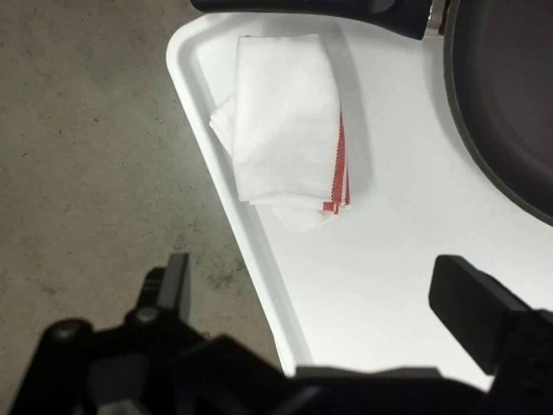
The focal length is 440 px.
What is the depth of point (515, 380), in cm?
8.8
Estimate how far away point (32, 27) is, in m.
1.25
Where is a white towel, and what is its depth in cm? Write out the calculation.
Pixel: (288, 122)
Edges: (268, 37), (286, 226)
Size in pixels = √((286 − 268)² + (226 − 37)²) = 190 px
True size ≈ 17.7 cm
Depth = focal length × true size / size in pixels = 440 × 17.7 / 190 = 41.0 cm
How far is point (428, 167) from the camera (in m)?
0.41
